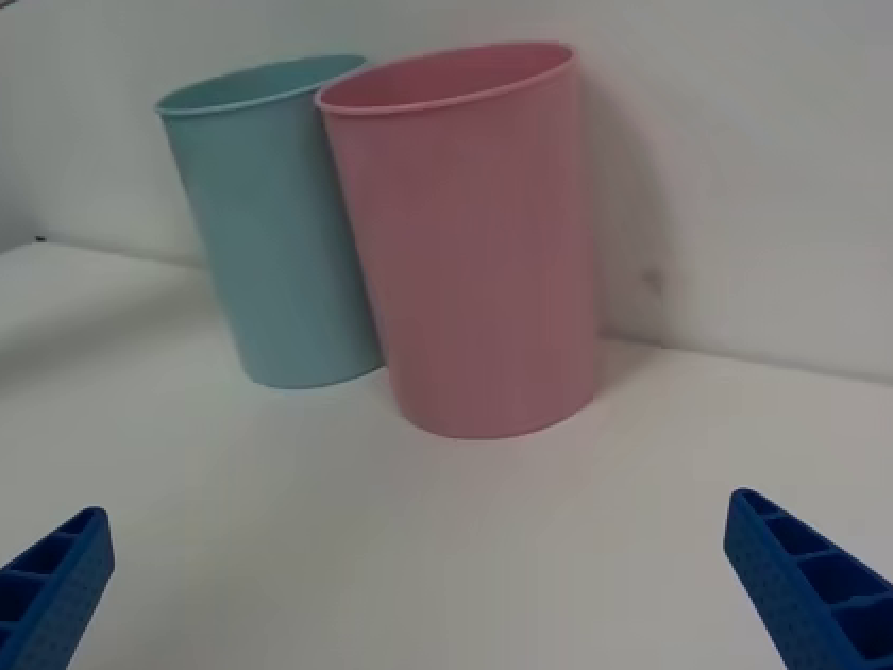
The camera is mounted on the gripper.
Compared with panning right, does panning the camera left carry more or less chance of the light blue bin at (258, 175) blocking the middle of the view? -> More
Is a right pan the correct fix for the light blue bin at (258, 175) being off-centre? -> No
